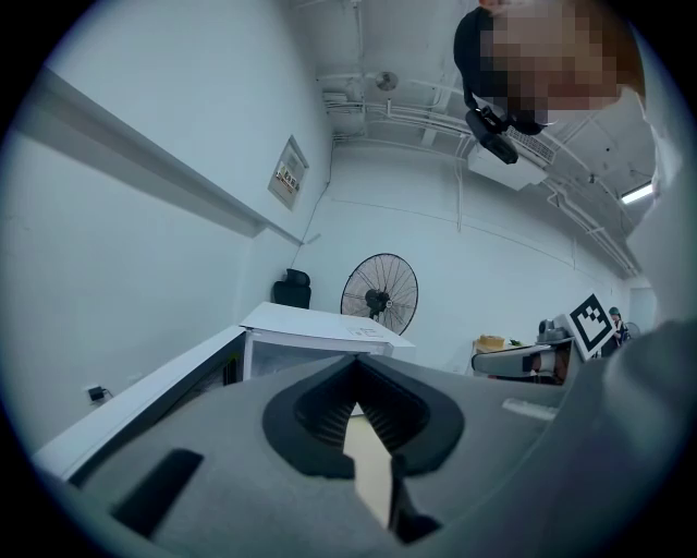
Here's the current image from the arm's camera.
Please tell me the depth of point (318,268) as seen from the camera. 188.3cm
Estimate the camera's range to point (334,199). 192.0cm
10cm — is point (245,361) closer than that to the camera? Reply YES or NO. NO
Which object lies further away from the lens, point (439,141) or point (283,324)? Point (439,141)
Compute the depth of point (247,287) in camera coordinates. 118.3cm
